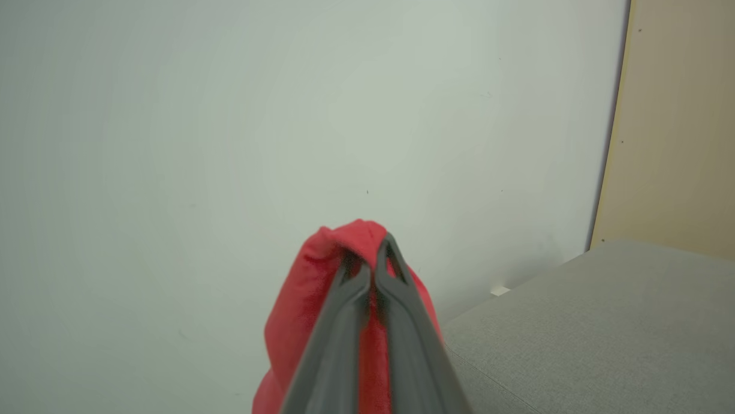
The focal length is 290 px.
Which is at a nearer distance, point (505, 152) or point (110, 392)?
point (110, 392)

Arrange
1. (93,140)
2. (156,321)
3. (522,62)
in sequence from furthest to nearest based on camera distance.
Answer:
(522,62) > (156,321) > (93,140)

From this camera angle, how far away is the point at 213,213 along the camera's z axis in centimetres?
52.3

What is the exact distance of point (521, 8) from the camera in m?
0.87

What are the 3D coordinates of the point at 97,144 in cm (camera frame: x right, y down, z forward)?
(-40.1, -9.3, 42.0)

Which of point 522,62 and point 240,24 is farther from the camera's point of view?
point 522,62

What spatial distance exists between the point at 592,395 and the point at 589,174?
48.32 inches

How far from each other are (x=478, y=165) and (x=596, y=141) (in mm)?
845

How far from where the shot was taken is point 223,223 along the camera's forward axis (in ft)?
1.75

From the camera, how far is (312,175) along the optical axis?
0.61 meters

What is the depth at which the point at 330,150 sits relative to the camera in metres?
0.63

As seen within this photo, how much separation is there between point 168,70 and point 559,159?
1291 millimetres

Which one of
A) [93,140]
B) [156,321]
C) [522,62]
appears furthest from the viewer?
[522,62]

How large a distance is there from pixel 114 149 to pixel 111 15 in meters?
0.19

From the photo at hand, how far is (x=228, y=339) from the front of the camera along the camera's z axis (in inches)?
22.50

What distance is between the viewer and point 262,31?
0.52 meters

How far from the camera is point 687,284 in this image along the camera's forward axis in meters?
0.66

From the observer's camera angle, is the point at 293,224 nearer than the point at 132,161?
No

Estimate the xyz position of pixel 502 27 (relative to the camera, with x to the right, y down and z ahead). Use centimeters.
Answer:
(38.8, -51.7, 84.3)

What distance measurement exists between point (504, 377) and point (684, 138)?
1.02 m

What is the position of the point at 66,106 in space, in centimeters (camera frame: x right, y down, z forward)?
(-42.5, -14.3, 39.4)

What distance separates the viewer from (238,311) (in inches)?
22.60

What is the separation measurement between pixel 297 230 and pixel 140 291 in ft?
0.95
